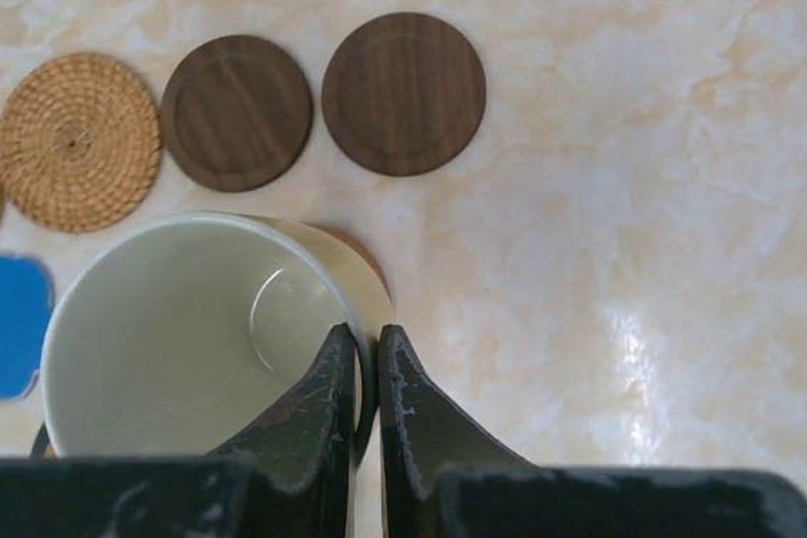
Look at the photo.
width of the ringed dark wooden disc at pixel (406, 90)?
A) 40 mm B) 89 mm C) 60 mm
B
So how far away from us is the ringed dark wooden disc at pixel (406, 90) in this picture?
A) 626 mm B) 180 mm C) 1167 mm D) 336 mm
D
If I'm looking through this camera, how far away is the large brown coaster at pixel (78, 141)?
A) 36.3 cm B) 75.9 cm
A
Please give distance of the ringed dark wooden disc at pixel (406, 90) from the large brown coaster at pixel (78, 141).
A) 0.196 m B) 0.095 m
A
